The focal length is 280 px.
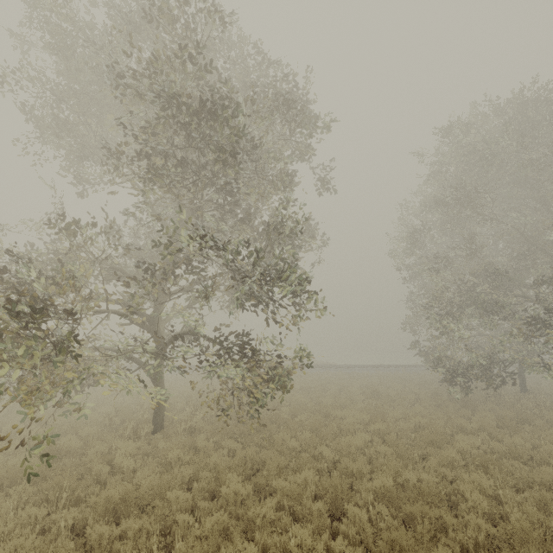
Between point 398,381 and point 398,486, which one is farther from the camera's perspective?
point 398,381

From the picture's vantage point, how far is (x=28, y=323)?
5.08m

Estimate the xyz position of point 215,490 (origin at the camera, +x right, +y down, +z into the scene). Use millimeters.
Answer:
(-1435, 5036, 6512)

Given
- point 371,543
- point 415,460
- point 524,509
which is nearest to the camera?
point 371,543

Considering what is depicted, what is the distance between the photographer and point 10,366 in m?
4.95

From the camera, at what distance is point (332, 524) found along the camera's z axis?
5758 millimetres

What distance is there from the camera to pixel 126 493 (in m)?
6.28

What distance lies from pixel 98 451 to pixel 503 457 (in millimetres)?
12468

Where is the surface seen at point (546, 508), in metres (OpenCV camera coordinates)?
(5.75, 4.94, 5.89)

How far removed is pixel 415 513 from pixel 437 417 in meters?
8.84

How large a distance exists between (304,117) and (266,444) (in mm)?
10350

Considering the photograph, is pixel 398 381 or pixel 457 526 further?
pixel 398 381

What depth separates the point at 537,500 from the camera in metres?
5.94

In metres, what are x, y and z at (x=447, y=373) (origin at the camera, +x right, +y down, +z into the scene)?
(8.66, 4.94, 14.04)

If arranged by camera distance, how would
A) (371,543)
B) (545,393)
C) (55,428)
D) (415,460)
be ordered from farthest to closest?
(545,393)
(55,428)
(415,460)
(371,543)

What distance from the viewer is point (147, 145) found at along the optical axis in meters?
6.23

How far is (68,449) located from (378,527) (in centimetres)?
861

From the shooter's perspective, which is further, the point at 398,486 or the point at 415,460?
the point at 415,460

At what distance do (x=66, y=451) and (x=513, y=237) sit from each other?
73.9 ft

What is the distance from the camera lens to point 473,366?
1434 centimetres

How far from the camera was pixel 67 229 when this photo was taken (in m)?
7.45

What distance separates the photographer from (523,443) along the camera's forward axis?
9164 mm
